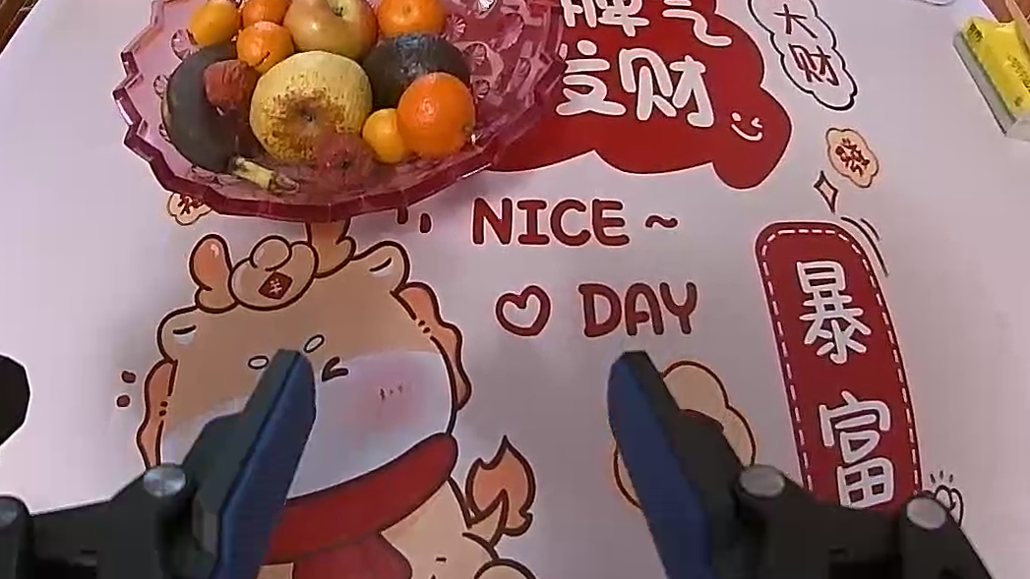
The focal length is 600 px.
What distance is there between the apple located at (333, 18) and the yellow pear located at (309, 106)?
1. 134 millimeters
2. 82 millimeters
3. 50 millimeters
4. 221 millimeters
2. 82 millimeters
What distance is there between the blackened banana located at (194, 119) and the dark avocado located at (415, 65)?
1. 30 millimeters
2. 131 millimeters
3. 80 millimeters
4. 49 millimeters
2. 131 millimeters
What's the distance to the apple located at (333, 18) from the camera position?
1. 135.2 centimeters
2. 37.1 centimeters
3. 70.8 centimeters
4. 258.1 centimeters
2. 37.1 centimeters
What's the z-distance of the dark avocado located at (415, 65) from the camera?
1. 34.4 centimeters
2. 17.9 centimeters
1. 34.4 centimeters
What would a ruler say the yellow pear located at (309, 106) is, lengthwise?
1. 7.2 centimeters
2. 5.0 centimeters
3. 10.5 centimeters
1. 7.2 centimeters
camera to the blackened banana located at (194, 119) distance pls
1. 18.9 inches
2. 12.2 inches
2. 12.2 inches
